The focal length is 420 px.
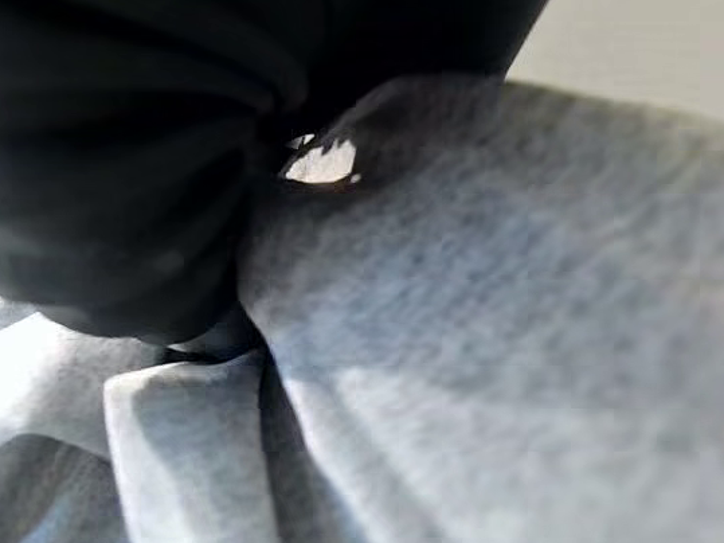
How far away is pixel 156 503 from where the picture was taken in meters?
0.067

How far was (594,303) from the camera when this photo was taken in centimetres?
5.9

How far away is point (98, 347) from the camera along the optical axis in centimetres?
8.3

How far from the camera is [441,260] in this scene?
67 mm

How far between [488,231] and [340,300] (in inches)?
1.01

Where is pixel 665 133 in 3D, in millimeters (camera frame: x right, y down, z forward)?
(39, -18, 58)

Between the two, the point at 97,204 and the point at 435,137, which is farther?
the point at 435,137

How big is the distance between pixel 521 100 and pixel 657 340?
3.7 centimetres

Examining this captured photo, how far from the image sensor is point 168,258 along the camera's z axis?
0.059 metres

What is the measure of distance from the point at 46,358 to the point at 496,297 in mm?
86

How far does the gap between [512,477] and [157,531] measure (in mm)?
56

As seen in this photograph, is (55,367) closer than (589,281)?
No

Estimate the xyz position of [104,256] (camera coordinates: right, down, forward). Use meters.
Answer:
(-0.033, -0.002, 0.053)

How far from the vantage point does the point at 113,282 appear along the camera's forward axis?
57mm

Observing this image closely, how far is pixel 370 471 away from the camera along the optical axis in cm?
6.0

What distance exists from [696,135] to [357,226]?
4.6 cm

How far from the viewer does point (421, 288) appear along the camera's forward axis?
67 millimetres

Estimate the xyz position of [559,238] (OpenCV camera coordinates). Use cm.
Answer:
(2.8, -0.5, 6.2)

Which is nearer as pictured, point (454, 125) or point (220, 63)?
point (220, 63)

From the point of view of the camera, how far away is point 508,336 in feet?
0.201

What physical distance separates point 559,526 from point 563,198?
0.138 feet
